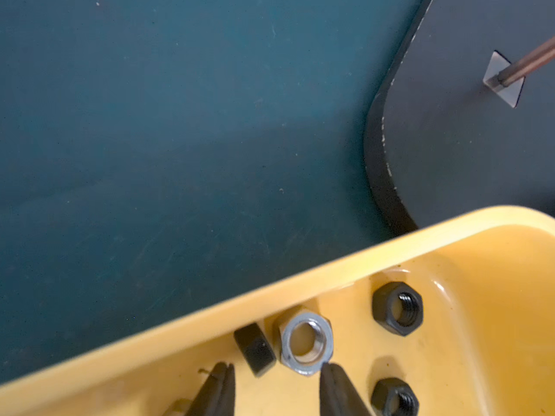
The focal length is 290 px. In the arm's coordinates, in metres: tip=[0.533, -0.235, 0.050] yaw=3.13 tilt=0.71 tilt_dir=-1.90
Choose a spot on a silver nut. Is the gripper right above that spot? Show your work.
Silver nut: pixel (306, 340)
Going straight down, the gripper lands at: (262, 359)
Offset right in the picture ≈ 0.021 m
Offset up in the picture ≈ 0.005 m
Picture right, in the arm's axes = (cos(yaw), sin(yaw)) = (cos(3.13), sin(3.13)) = (-1.000, 0.012)
Picture up, in the arm's axes = (-sin(yaw), cos(yaw)) = (-0.012, -1.000)
Move = offset right × picture right + offset up × picture up = 0.021 × (-1.000, 0.012) + 0.005 × (-0.012, -1.000) = (-0.021, -0.005) m
New position = tip + move = (0.533, -0.235) + (-0.021, -0.005) = (0.512, -0.240) m
Distance to move = √((-0.021)² + (-0.005)²) = 0.022 m
Lined up (within 0.02 m)? 0.022 ≥ 0.02, so no
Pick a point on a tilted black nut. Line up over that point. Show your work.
Tilted black nut: pixel (254, 349)
Going straight down, the gripper lands at: (262, 359)
Offset right in the picture ≈ -0.004 m
Offset up in the picture ≈ 0.004 m
Picture right, in the arm's axes = (cos(yaw), sin(yaw)) = (cos(3.13), sin(3.13)) = (-1.000, 0.012)
Picture up, in the arm's axes = (-sin(yaw), cos(yaw)) = (-0.012, -1.000)
Move = offset right × picture right + offset up × picture up = -0.004 × (-1.000, 0.012) + 0.004 × (-0.012, -1.000) = (0.004, -0.004) m
New position = tip + move = (0.533, -0.235) + (0.004, -0.004) = (0.537, -0.239) m
Distance to move = √(0.004² + (-0.004)²) = 0.006 m
Already lined up (within 0.02 m)? 0.006 < 0.02, so yes
